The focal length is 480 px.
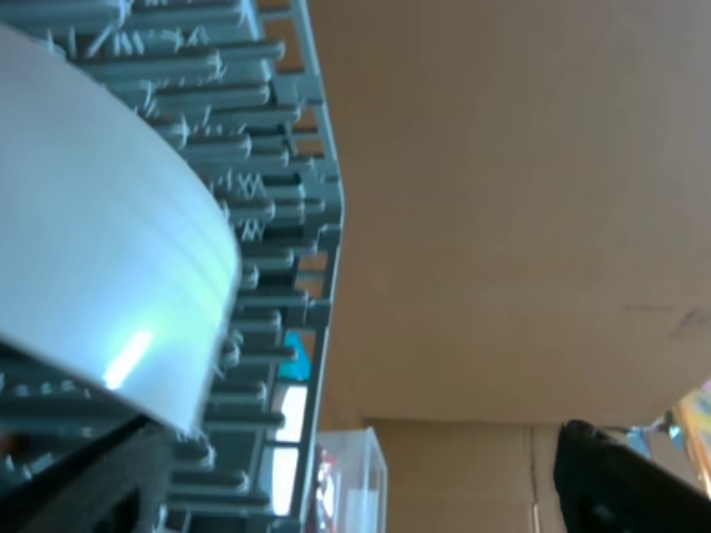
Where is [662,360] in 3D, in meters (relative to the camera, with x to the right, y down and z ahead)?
(0.606, 0.185, 0.929)

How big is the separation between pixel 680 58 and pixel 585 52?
0.290 feet

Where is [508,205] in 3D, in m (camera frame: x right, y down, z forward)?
(0.200, -0.080, 0.624)

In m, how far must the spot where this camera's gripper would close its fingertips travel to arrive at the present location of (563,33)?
0.47

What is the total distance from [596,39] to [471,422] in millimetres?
1149

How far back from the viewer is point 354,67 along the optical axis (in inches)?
19.25

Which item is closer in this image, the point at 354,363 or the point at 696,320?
the point at 696,320

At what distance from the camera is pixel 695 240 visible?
63.8 cm

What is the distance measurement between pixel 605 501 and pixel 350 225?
0.63 m

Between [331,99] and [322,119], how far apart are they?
98 millimetres

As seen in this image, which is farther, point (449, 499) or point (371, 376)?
point (449, 499)

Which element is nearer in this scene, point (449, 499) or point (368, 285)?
point (368, 285)

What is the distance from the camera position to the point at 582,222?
0.64 m

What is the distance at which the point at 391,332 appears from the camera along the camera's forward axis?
3.107 ft

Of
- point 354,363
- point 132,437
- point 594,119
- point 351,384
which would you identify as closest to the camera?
point 132,437

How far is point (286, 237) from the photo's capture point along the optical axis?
508 mm

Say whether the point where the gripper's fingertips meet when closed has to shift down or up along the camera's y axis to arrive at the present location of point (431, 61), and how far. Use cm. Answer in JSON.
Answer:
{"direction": "up", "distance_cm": 23.7}

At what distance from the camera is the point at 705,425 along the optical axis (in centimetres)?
131.7

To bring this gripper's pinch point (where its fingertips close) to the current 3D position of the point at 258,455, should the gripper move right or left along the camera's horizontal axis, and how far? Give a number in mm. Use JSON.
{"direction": "left", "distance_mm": 76}

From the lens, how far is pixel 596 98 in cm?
48.7

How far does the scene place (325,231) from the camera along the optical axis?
51.2 cm

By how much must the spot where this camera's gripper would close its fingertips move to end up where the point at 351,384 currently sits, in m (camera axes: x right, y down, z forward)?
(-0.009, 0.252, 1.073)

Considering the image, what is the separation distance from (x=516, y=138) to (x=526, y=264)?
0.797ft

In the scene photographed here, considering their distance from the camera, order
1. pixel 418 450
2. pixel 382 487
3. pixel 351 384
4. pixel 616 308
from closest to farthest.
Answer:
pixel 616 308, pixel 382 487, pixel 351 384, pixel 418 450

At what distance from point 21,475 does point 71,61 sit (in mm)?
198

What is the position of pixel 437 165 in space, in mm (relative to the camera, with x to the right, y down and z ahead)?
(100, -123, 583)

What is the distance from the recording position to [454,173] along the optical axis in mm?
591
